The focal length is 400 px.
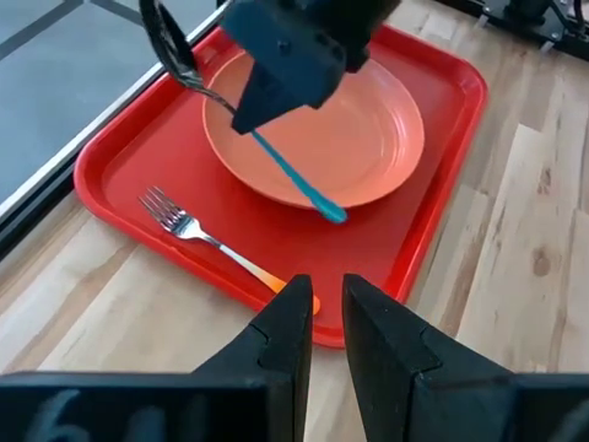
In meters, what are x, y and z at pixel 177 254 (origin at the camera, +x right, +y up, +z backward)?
(-0.108, -0.031, -0.367)

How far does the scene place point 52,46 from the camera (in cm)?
170.9

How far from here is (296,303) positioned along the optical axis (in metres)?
0.085

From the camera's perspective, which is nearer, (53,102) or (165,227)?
(165,227)

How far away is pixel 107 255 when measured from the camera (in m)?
0.379

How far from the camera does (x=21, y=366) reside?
0.324m

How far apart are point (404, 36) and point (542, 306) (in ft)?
1.312

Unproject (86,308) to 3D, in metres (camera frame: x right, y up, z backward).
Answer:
(-0.186, -0.079, -0.353)

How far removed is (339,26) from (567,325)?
1.245ft

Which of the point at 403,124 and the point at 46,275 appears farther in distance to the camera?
the point at 403,124

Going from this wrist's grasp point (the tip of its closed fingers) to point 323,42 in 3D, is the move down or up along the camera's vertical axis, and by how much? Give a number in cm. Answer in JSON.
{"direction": "up", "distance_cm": 9.6}

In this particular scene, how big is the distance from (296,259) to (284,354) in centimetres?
33.6

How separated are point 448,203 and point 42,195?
43.2 cm

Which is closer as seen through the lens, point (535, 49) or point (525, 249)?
point (525, 249)

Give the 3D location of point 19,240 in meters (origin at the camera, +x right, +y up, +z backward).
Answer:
(-0.261, -0.018, -0.374)

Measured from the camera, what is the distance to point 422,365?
0.061 meters

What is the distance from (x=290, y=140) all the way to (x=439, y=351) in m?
0.419

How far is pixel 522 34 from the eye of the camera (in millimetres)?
634

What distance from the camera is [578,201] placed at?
1.585 ft

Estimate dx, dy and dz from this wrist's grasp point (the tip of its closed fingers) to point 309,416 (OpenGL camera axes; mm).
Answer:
(3, -144, -222)

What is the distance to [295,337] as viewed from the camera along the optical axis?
6.9 centimetres

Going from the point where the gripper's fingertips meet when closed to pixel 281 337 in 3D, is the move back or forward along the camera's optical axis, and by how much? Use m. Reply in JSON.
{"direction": "back", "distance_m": 0.040}

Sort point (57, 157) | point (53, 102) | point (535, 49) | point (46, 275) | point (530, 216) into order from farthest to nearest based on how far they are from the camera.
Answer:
point (53, 102) → point (535, 49) → point (530, 216) → point (57, 157) → point (46, 275)

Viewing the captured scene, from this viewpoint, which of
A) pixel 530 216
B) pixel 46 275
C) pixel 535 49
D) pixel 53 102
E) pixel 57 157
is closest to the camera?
pixel 46 275

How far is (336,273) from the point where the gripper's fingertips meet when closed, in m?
0.291

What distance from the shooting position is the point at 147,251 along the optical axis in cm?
38.7

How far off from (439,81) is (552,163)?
0.606ft
